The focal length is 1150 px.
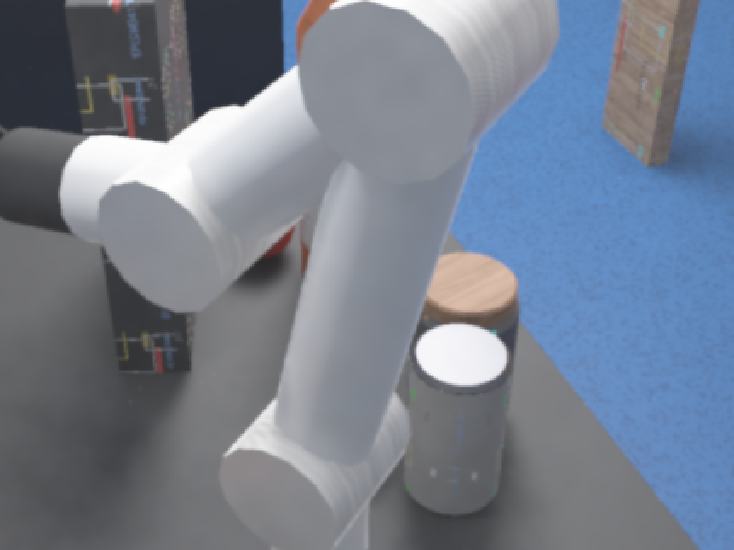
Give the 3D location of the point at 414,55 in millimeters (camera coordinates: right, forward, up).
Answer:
(16, 390, 75)

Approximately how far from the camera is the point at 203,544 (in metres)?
0.773

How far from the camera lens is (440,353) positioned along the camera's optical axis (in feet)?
2.444

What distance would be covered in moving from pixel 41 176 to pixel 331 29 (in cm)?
22.9

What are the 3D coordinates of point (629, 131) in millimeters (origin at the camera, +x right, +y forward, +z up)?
(522, 2307, 286)

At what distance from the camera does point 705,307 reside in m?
1.945

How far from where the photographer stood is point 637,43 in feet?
7.246

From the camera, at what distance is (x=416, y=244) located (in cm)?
46.7

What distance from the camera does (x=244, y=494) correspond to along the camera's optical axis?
0.590 meters

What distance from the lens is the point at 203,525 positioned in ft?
2.575

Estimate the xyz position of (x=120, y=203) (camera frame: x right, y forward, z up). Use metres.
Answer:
(-0.113, 0.522, 0.033)

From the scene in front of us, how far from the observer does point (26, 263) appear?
101.1cm

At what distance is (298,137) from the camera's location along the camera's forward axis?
45.6 cm
